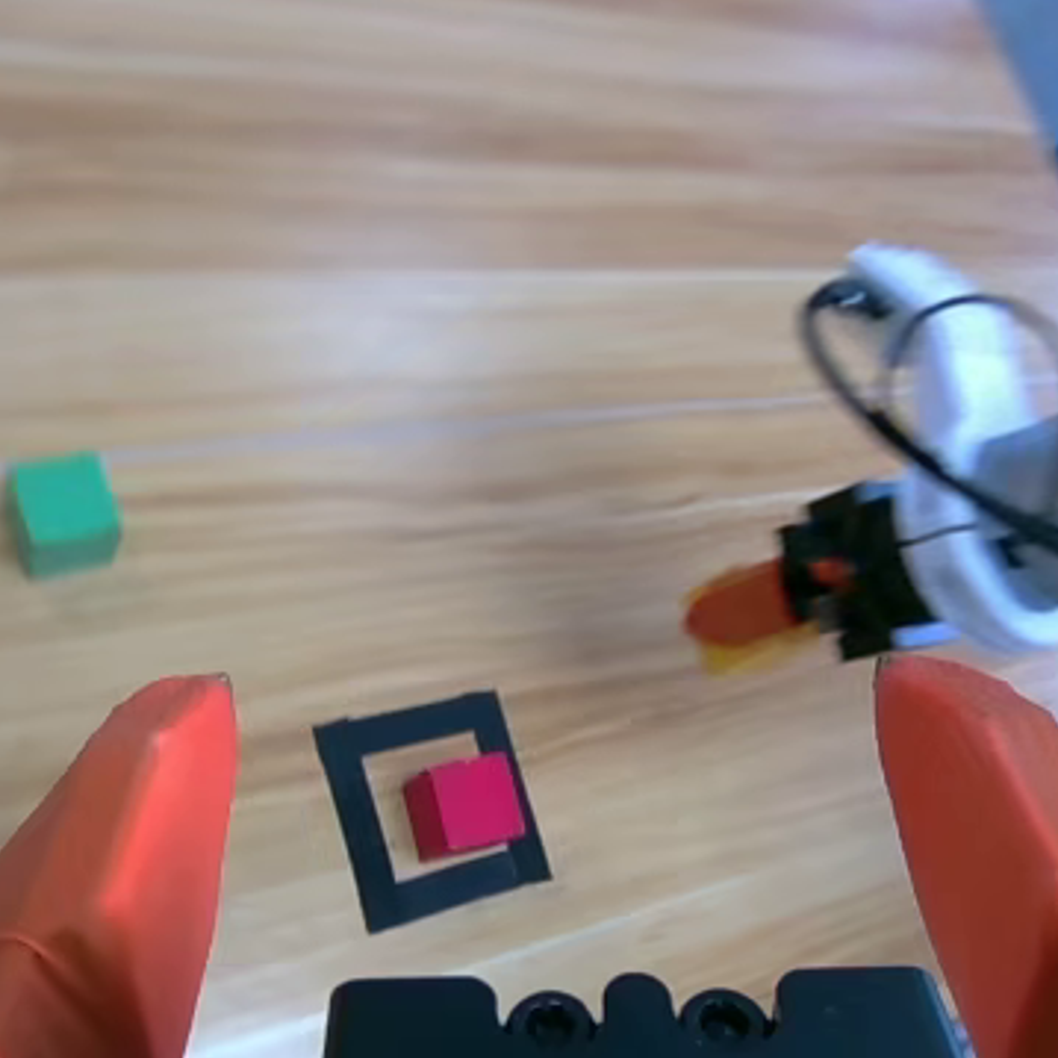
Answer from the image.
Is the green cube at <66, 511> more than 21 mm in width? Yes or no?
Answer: Yes.
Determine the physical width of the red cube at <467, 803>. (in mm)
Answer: 52 mm.
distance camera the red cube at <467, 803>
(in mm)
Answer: 543 mm.
